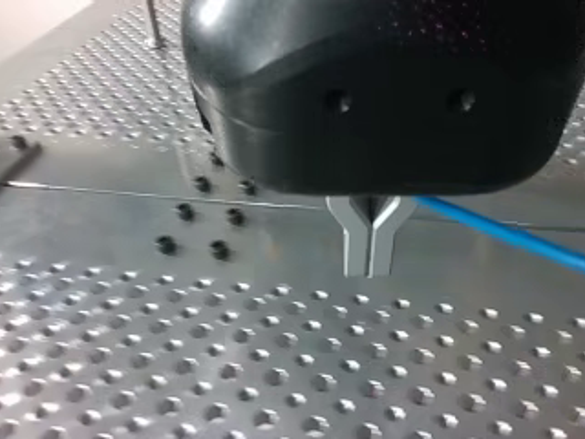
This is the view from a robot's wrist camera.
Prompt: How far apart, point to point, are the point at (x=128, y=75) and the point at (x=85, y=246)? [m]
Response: about 0.232 metres

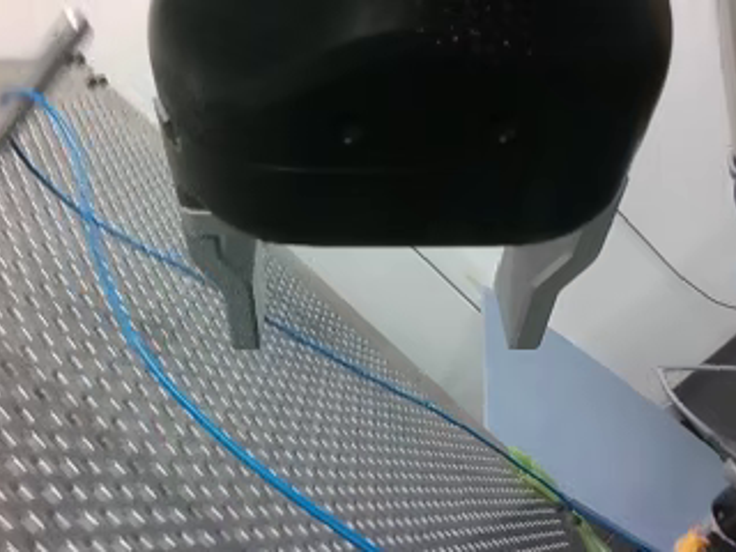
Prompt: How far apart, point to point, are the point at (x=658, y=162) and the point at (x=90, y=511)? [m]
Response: about 1.394 metres

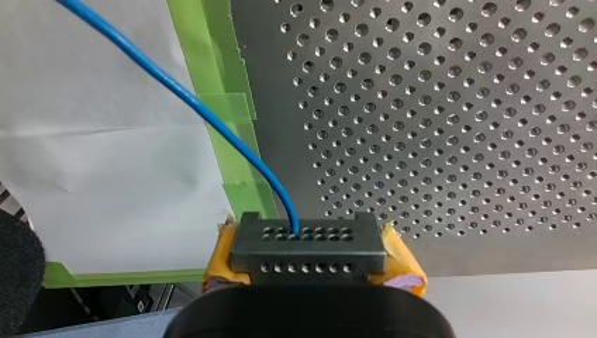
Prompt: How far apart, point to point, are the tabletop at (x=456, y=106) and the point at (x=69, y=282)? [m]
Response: about 0.498 metres

